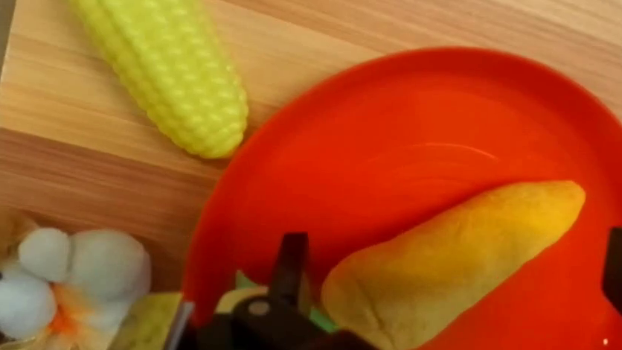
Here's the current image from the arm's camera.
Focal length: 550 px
<question>open gripper how much for the carrot plushie in cm?</question>
<answer>About 3.5 cm</answer>
<question>Please, the length of the carrot plushie in cm?</question>
<answer>About 10.5 cm</answer>
<question>I want to know how far the red-orange plate is from the camera. (Unit: cm)</question>
<answer>About 20.3 cm</answer>
